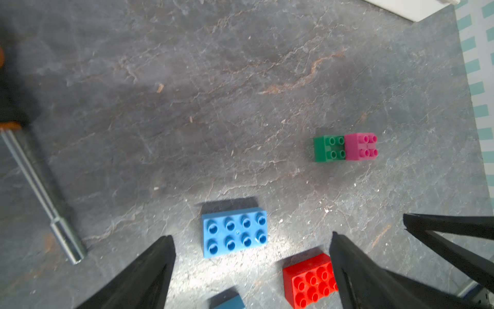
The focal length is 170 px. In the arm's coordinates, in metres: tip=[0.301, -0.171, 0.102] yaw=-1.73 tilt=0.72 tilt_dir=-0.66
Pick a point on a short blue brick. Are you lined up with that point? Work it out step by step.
Short blue brick: pixel (234, 230)
Where the gripper would land if lowered straight down: (220, 220)
Offset right in the picture ≈ 0.013 m
Offset up in the picture ≈ -0.009 m
Picture right, in the arm's axes = (cos(yaw), sin(yaw)) = (cos(-1.73), sin(-1.73)) = (-0.159, -0.987)
Picture up, in the arm's axes = (-sin(yaw), cos(yaw)) = (0.987, -0.159)
Move = offset right × picture right + offset up × picture up = 0.013 × (-0.159, -0.987) + (-0.009) × (0.987, -0.159) = (-0.011, -0.011) m
New position = tip + move = (0.301, -0.171) + (-0.011, -0.011) = (0.290, -0.182) m
Distance to move = √((-0.011)² + (-0.011)²) = 0.016 m
Lined up (within 0.02 m)? 0.016 < 0.02, so yes
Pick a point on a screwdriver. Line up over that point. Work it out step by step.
Screwdriver: pixel (60, 225)
Where the gripper would land if lowered straight down: (220, 220)
Offset right in the picture ≈ -0.116 m
Offset up in the picture ≈ 0.004 m
Picture right, in the arm's axes = (cos(yaw), sin(yaw)) = (cos(-1.73), sin(-1.73)) = (-0.159, -0.987)
Picture up, in the arm's axes = (-sin(yaw), cos(yaw)) = (0.987, -0.159)
Move = offset right × picture right + offset up × picture up = -0.116 × (-0.159, -0.987) + 0.004 × (0.987, -0.159) = (0.022, 0.114) m
New position = tip + move = (0.301, -0.171) + (0.022, 0.114) = (0.323, -0.057) m
Distance to move = √(0.022² + 0.114²) = 0.116 m
Lined up before the move (within 0.02 m)? 0.116 ≥ 0.02, so no
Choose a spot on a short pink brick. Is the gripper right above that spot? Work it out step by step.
Short pink brick: pixel (361, 149)
Where the gripper would land if lowered straight down: (220, 220)
Offset right in the picture ≈ 0.167 m
Offset up in the picture ≈ 0.067 m
Picture right, in the arm's axes = (cos(yaw), sin(yaw)) = (cos(-1.73), sin(-1.73)) = (-0.159, -0.987)
Picture up, in the arm's axes = (-sin(yaw), cos(yaw)) = (0.987, -0.159)
Move = offset right × picture right + offset up × picture up = 0.167 × (-0.159, -0.987) + 0.067 × (0.987, -0.159) = (0.040, -0.175) m
New position = tip + move = (0.301, -0.171) + (0.040, -0.175) = (0.341, -0.346) m
Distance to move = √(0.040² + (-0.175)²) = 0.180 m
Lined up (within 0.02 m)? 0.180 ≥ 0.02, so no
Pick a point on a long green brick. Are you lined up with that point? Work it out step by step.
Long green brick: pixel (328, 144)
Where the gripper would land if lowered straight down: (220, 220)
Offset right in the picture ≈ 0.133 m
Offset up in the picture ≈ 0.074 m
Picture right, in the arm's axes = (cos(yaw), sin(yaw)) = (cos(-1.73), sin(-1.73)) = (-0.159, -0.987)
Picture up, in the arm's axes = (-sin(yaw), cos(yaw)) = (0.987, -0.159)
Move = offset right × picture right + offset up × picture up = 0.133 × (-0.159, -0.987) + 0.074 × (0.987, -0.159) = (0.052, -0.143) m
New position = tip + move = (0.301, -0.171) + (0.052, -0.143) = (0.353, -0.314) m
Distance to move = √(0.052² + (-0.143)²) = 0.152 m
Lined up (within 0.02 m)? 0.152 ≥ 0.02, so no
